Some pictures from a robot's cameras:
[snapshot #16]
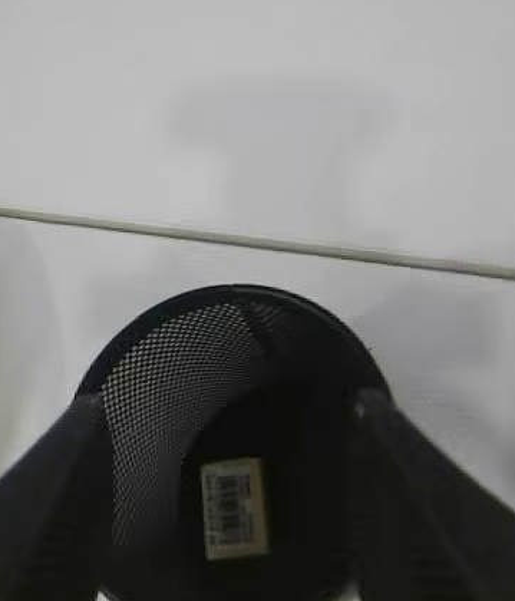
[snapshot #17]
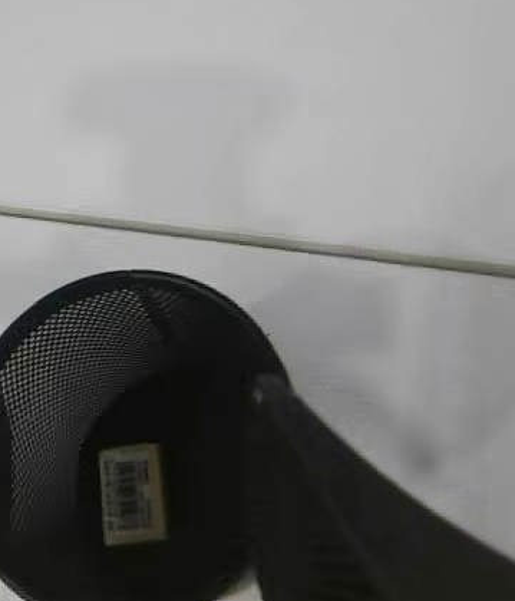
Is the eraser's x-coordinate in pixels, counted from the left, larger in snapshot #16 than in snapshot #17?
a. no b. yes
b. yes
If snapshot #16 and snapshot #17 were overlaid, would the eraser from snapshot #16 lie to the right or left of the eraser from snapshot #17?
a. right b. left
a. right
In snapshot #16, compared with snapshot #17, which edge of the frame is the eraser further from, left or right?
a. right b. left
b. left
